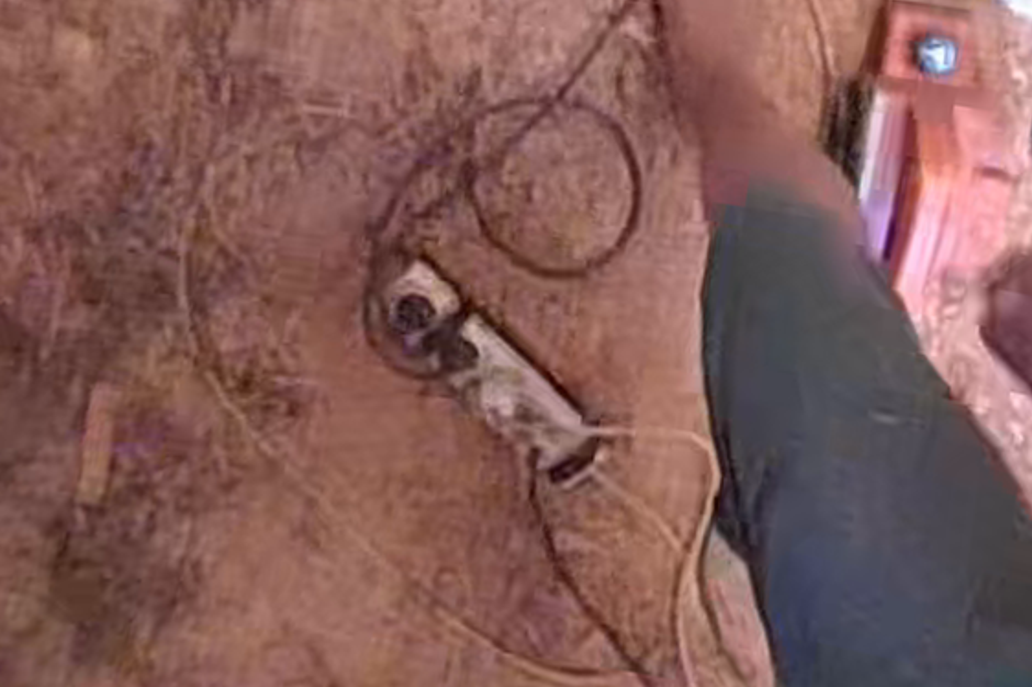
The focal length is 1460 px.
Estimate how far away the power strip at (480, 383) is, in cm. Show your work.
Opposite edges: (384, 281), (587, 473)
Real span ≈ 24.9 cm
Span in the image = √((587 - 384)² + (473 - 281)²) = 279 px
Distance from the camera = focal length × real span / span in the image = 1460 × 24.9 / 279 = 130.3 cm
